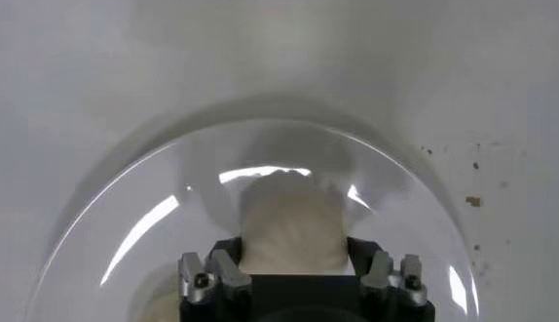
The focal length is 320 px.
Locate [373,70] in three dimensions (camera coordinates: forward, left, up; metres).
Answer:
(0.251, -0.074, 0.071)

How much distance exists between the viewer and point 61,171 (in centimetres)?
22.1

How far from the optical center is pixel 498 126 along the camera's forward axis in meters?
0.266

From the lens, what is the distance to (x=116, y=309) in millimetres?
223

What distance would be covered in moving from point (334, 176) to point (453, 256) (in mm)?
119

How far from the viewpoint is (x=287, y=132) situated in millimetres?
233

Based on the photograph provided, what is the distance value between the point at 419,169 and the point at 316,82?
0.107 metres

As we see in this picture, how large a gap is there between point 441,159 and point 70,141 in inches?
11.04

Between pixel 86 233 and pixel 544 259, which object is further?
pixel 544 259

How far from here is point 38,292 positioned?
21.6cm

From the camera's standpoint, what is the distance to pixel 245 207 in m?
0.232

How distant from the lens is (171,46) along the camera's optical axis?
231 millimetres

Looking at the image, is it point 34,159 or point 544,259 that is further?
point 544,259

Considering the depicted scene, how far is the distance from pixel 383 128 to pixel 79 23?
234 mm

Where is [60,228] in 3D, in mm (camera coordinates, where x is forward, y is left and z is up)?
(220, 152, -47)

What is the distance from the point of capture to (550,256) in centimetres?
27.3

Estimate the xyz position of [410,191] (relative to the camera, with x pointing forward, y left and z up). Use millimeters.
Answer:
(244, -101, -24)

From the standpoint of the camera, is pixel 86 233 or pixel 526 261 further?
pixel 526 261

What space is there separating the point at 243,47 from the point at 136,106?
89 millimetres

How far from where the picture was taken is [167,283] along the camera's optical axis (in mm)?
227

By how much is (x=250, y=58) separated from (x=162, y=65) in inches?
2.52
